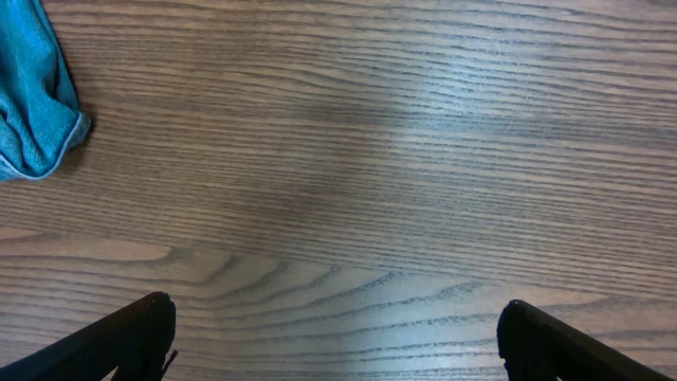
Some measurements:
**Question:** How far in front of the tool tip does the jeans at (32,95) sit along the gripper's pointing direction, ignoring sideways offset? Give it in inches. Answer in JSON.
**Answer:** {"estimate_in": 4.4}

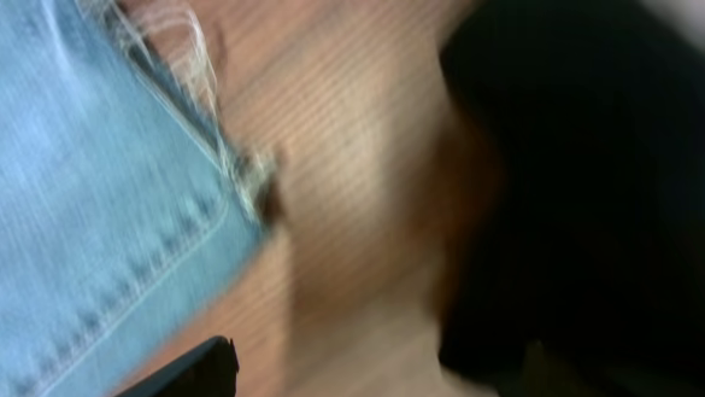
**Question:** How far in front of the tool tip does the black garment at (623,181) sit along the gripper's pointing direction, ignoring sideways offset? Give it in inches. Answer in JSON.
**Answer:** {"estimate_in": 1.6}

